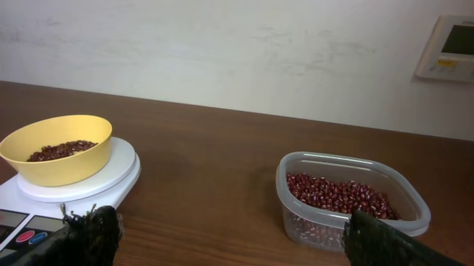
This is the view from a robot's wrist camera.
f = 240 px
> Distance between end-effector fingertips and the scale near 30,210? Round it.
about 0.30 m
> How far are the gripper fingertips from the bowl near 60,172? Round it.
about 0.26 m
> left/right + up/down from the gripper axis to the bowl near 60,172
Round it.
0.20 m to the left, 0.08 m down
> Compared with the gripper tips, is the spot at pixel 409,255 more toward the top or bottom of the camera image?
bottom
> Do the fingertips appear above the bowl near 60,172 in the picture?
no
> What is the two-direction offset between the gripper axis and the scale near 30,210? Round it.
0.24 m to the left, 0.12 m down
